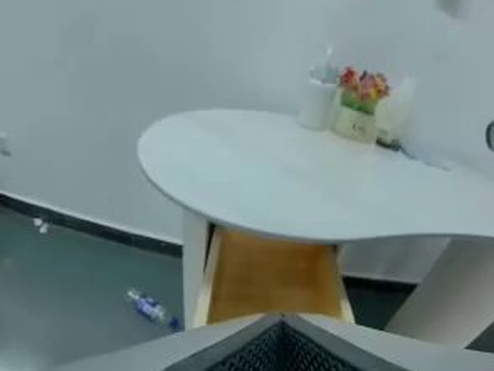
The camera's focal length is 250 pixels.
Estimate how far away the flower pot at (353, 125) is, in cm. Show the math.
Real size ≈ 11.7 cm
Edges: (336, 118), (375, 131)
Size in the image = √((375 − 336)² + (131 − 118)²) = 41 px
Depth = focal length × real size / size in the image = 250 × 11.7 / 41 = 71.3 cm
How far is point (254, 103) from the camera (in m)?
0.80
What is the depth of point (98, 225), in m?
1.08
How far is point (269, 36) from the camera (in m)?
0.70
